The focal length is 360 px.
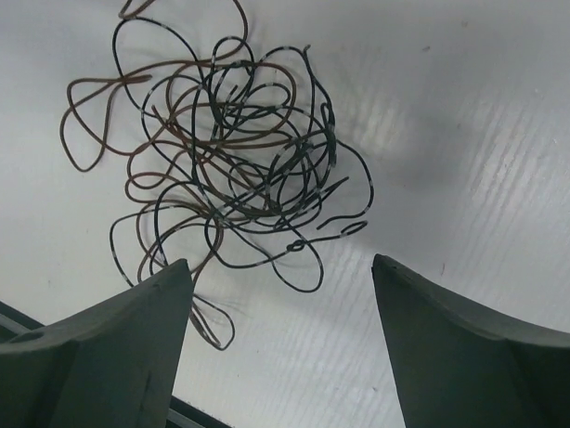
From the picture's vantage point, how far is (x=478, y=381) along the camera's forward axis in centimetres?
6.9

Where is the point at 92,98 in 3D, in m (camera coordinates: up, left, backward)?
(0.069, 0.116, -0.219)

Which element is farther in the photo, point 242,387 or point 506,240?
point 242,387

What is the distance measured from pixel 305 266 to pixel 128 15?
16.8 centimetres

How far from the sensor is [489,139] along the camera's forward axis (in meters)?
0.156

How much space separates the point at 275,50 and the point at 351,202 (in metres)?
0.083

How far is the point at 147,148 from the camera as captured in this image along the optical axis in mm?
214

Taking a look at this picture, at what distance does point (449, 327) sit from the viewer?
8.1cm

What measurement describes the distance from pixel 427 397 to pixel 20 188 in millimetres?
288

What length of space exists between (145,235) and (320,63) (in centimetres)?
14.9

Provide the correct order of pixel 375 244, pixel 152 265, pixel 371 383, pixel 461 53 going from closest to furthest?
pixel 461 53, pixel 375 244, pixel 371 383, pixel 152 265

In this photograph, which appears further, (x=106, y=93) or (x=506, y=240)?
(x=106, y=93)

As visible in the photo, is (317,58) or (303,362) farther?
(303,362)

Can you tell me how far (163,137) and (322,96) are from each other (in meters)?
0.095

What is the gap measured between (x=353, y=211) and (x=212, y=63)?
105 millimetres

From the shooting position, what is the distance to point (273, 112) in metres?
0.184

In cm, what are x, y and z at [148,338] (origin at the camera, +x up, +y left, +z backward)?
(-3.5, 3.8, -10.0)

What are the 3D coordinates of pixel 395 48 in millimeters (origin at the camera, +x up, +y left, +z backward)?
(72, -48, -160)

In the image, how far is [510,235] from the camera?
6.38 inches

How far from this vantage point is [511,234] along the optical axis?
16.2cm

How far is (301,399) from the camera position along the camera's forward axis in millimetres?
223

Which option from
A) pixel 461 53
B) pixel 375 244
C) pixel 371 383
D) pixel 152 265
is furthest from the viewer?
pixel 152 265

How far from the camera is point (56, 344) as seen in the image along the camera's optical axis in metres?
0.066
